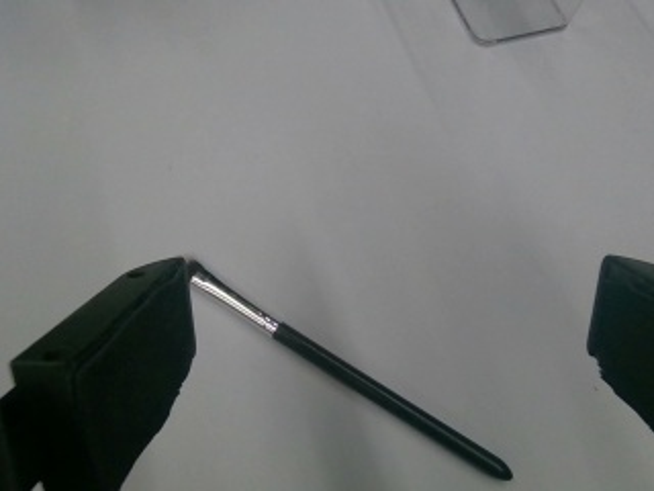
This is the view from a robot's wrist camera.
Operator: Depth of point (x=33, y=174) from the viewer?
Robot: 8.0 in.
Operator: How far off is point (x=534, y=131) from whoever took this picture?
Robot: 8.6 in.
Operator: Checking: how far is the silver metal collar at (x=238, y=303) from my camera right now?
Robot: 7.2 in.
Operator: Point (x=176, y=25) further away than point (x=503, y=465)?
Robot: Yep.
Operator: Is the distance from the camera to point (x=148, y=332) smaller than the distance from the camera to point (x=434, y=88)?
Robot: Yep.
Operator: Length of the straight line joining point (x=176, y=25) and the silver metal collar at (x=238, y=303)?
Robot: 6.0 in.
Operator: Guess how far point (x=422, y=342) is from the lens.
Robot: 7.1 in.
